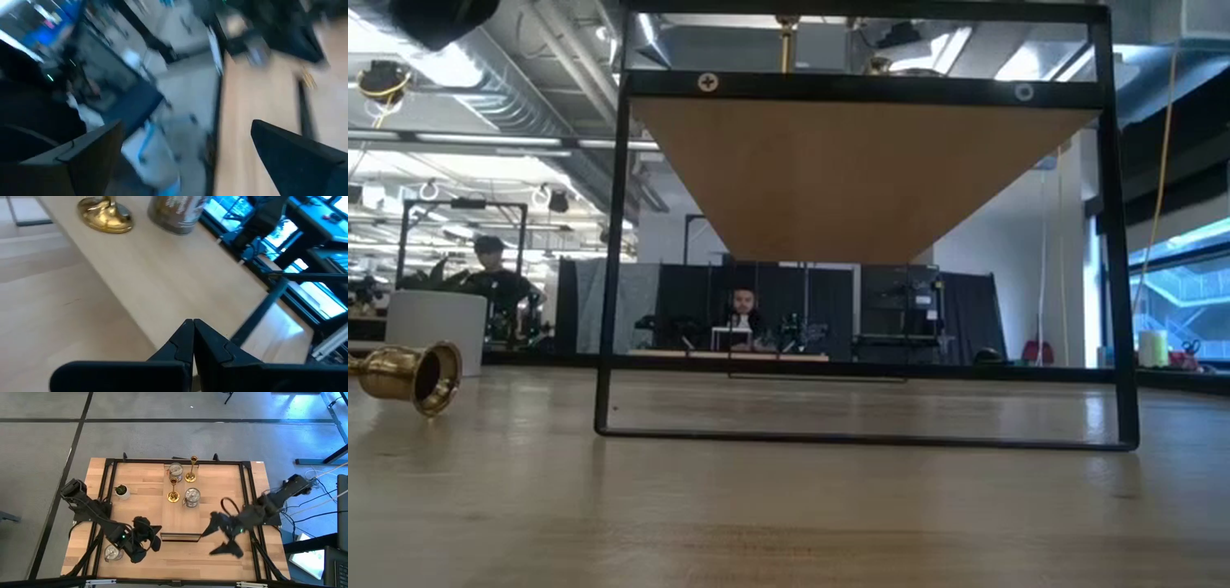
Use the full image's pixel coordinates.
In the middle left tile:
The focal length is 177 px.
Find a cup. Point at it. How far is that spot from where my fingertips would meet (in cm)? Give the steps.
Where the fingertips would meet: pixel (192, 326), depth ≈ 11.0 cm
Cup: pixel (177, 211), depth ≈ 22.8 cm
Forward = object depth - fingertip depth = 22.8 - 11.0 = 11.8 cm
Right of the fingertips ≈ -0.8 cm
Down from the fingertips ≈ -12.9 cm
Straight-line distance = sqrt(forward^2 + right^2 + down^2) = sqrt(11.8^2 + (-0.8)^2 + (-12.9)^2) = 17.5 cm
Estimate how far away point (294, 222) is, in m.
0.80
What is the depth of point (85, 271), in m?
0.34
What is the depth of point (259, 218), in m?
0.51
